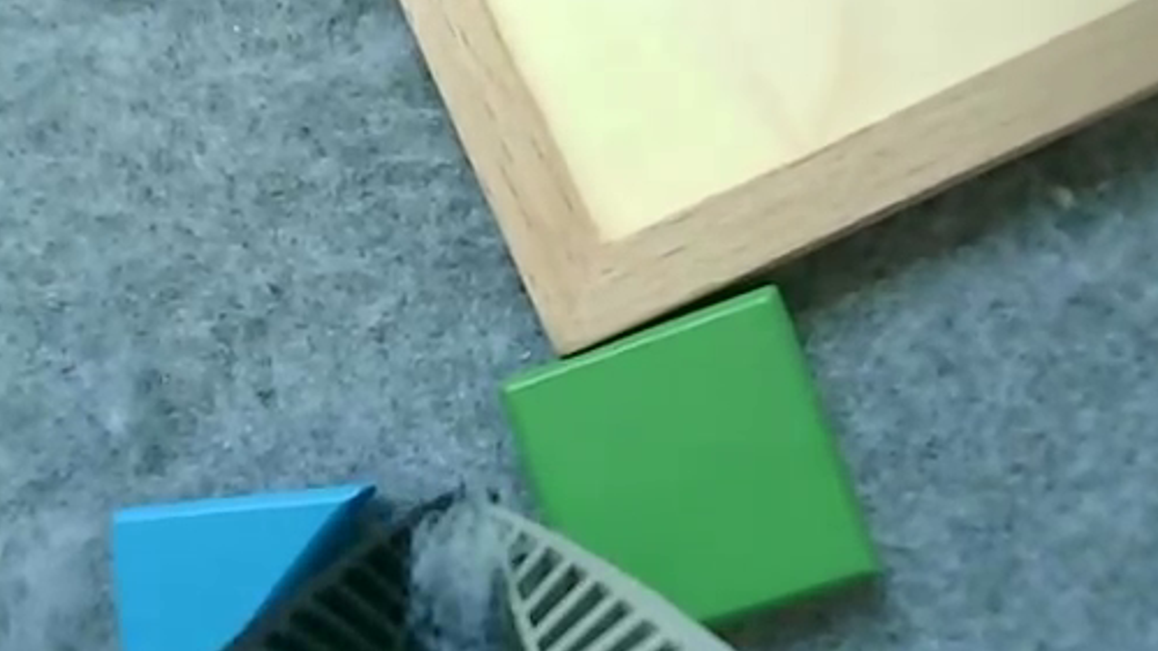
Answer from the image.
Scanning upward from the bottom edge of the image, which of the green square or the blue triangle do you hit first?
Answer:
the blue triangle
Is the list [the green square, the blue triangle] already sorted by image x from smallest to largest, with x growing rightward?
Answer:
no
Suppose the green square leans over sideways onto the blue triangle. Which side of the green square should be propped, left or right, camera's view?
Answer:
left
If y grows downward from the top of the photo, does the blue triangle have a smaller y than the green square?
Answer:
no
